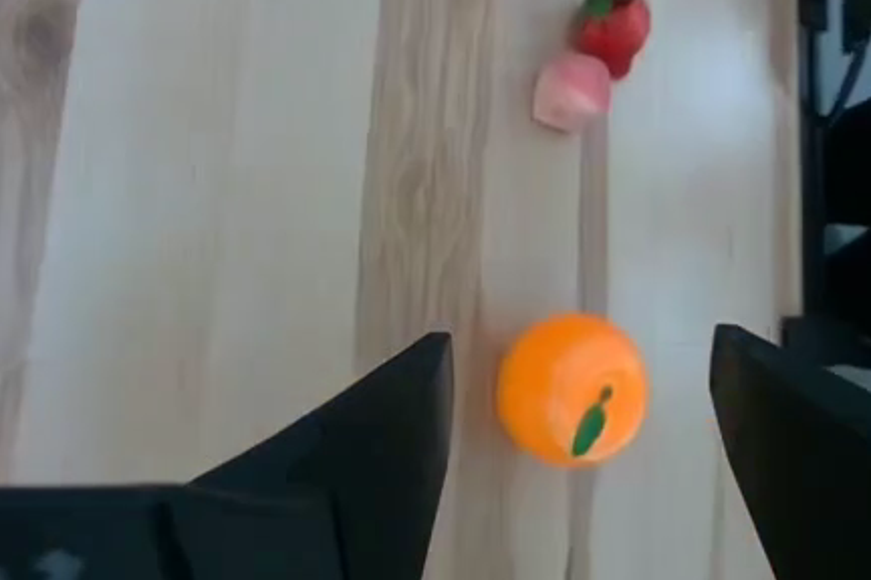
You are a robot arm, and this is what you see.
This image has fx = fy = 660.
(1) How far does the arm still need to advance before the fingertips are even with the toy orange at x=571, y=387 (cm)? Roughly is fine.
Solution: Along the tool axis, the toy orange at x=571, y=387 sits beyond the tool tip by 8 cm.
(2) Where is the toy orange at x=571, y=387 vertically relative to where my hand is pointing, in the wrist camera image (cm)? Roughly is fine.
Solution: In the gripper's frame, the toy orange at x=571, y=387 sits relative to its pointing line, up or down, at 6 cm down.
